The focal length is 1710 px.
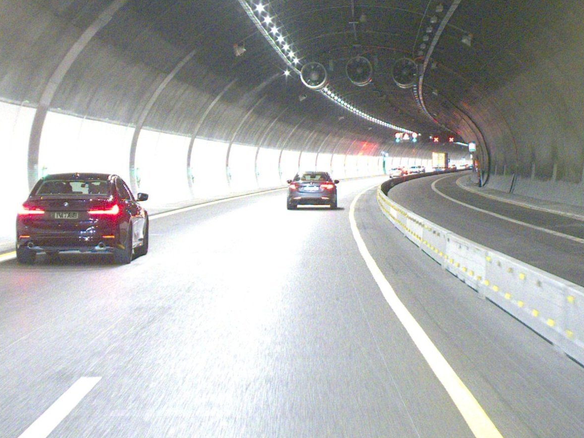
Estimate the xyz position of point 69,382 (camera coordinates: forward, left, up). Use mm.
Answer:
(12393, 1612, -1176)

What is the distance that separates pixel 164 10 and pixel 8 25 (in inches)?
598

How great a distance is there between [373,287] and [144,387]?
9.94 metres

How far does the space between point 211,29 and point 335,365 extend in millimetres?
46044

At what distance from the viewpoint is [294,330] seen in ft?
52.8

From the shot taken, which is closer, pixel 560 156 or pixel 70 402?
pixel 70 402

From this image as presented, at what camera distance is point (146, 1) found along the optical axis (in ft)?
147

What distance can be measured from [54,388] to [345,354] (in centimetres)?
299

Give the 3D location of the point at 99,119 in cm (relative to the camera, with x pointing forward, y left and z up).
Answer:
(5075, 572, 295)

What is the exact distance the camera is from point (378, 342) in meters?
15.0

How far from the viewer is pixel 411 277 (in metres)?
24.1

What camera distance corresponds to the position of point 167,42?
2114 inches

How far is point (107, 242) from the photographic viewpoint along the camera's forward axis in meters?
25.3

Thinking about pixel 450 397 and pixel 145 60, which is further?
pixel 145 60

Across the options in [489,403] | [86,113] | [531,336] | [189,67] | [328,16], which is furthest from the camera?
[328,16]

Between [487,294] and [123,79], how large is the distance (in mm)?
32174

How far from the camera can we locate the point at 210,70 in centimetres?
6910

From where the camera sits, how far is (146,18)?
46.8m

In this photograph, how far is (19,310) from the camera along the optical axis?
18.5 meters

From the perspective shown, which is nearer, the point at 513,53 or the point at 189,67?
the point at 189,67

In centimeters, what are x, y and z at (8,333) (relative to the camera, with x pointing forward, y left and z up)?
(1593, 265, -106)

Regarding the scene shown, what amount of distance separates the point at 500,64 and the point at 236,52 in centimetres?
1529

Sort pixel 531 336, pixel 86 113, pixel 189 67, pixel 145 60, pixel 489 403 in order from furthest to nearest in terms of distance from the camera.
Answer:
1. pixel 189 67
2. pixel 145 60
3. pixel 86 113
4. pixel 531 336
5. pixel 489 403
